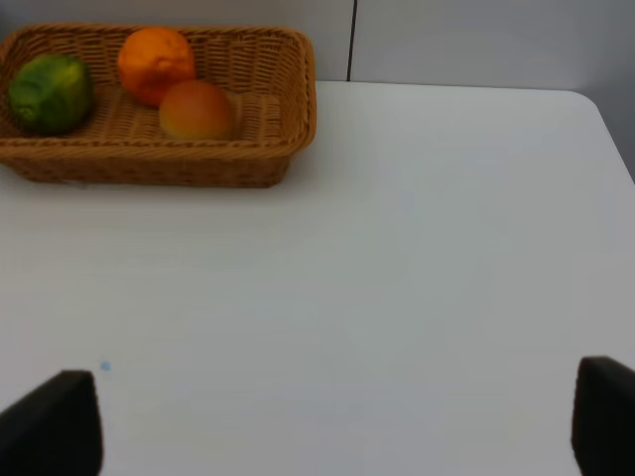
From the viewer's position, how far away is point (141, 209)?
51.2 centimetres

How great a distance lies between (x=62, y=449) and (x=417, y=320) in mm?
365

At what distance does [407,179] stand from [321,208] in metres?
0.087

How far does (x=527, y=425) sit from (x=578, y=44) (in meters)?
0.401

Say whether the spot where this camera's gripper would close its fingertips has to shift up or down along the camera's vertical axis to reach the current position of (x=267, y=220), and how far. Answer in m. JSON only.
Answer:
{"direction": "up", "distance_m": 0.046}

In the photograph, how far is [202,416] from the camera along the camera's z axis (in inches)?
15.50

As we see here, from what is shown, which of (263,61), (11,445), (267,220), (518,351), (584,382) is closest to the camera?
(11,445)

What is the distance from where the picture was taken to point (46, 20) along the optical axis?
0.609 metres

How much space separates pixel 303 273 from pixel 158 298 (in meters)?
0.111

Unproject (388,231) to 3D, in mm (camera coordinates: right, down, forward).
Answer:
(58, -7, 509)

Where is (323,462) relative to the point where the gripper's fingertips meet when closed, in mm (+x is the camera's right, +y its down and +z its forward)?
(0, 108, 257)

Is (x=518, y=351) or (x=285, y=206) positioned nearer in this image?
(x=518, y=351)

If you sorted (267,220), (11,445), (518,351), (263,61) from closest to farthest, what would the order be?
(11,445)
(518,351)
(267,220)
(263,61)

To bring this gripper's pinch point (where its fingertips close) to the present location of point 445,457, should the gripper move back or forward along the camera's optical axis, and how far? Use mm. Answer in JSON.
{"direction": "forward", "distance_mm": 262}

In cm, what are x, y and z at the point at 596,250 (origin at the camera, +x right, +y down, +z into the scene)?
(22.9, 0.9, 50.4)

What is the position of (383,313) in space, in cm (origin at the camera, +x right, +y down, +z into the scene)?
(4.8, 5.6, 45.3)

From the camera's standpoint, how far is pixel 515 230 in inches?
20.31

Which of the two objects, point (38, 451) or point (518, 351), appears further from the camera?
point (518, 351)

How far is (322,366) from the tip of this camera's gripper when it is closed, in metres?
0.306

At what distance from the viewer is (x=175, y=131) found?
52.3cm

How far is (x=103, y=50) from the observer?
598 millimetres

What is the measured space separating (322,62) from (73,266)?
0.327 meters

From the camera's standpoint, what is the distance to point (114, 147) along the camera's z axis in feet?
1.543

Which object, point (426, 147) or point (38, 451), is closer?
point (38, 451)

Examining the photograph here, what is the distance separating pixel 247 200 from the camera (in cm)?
52.5

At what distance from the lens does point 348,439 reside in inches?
15.23

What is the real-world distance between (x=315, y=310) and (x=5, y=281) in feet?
0.764
